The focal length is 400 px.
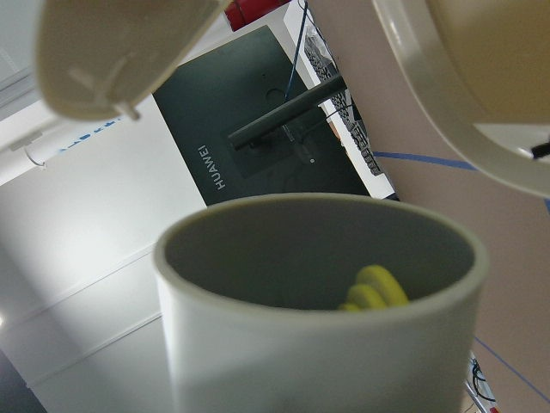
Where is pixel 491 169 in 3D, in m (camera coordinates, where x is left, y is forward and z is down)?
(-0.077, 0.142, -0.013)

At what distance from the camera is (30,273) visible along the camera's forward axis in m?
2.636

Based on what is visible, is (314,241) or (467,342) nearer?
(467,342)

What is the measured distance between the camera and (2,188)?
2.537 metres

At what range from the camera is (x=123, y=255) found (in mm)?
2656

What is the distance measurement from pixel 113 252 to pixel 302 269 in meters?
2.746

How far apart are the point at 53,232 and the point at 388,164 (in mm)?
2526

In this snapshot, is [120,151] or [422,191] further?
[120,151]

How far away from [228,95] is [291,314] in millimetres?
869

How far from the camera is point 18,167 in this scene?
84.94 inches

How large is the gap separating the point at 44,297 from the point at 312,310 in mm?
3029

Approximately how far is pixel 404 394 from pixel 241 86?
0.883m

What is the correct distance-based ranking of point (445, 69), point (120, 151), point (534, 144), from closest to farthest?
point (534, 144) < point (445, 69) < point (120, 151)

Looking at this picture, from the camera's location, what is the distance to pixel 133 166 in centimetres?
256.6

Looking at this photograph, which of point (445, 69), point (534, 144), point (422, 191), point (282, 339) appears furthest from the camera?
point (422, 191)

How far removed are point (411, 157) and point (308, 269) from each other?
19.71 inches

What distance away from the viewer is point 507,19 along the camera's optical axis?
143 millimetres

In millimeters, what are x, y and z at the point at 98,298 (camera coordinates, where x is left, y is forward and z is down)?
(1202, 2690, 629)

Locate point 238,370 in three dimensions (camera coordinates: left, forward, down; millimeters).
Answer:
(8, 80, 33)

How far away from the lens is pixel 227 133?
0.869 m

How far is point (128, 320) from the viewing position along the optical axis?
272.5cm

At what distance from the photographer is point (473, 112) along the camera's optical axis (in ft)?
0.506

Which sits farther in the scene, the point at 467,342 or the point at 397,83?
the point at 397,83
